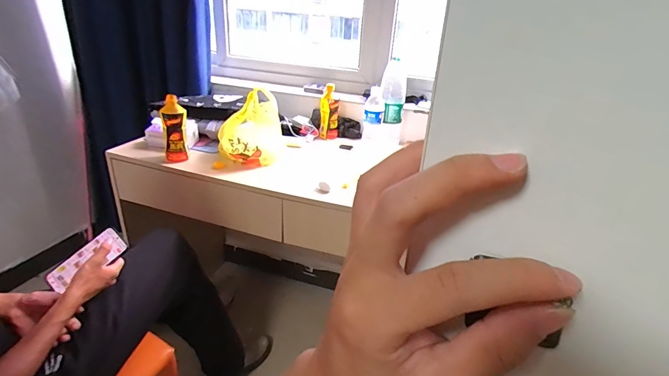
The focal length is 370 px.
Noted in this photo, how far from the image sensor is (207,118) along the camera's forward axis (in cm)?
124.4

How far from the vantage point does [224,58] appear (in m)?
1.640

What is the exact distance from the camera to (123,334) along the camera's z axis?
84.3 cm

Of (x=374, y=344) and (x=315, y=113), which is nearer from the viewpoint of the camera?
(x=374, y=344)

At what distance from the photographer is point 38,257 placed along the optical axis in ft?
5.867

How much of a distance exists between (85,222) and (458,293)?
2.177 m

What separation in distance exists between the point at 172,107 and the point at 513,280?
1.078 meters

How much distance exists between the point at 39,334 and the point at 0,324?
0.470 ft

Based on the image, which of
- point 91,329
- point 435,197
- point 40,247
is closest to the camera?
point 435,197

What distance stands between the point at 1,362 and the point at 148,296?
0.300m

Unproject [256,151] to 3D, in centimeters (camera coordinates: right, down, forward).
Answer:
(-22.7, -10.7, 109.6)

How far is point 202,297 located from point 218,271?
76.3 centimetres

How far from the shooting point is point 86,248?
855 mm

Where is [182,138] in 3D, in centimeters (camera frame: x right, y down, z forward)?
(-44.0, -14.3, 108.5)

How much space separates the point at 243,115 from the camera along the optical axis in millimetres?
1087

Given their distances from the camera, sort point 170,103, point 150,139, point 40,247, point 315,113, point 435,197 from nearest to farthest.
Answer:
point 435,197, point 170,103, point 150,139, point 315,113, point 40,247

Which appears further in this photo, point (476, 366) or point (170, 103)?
point (170, 103)

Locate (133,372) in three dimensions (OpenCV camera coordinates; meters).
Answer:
(-0.459, 0.422, 0.856)

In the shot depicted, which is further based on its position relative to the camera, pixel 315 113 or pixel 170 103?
pixel 315 113

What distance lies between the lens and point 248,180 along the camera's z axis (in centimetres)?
115.2

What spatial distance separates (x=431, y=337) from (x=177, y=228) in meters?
1.222

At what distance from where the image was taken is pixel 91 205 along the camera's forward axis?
73.12 inches

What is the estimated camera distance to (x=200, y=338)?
1.155 metres
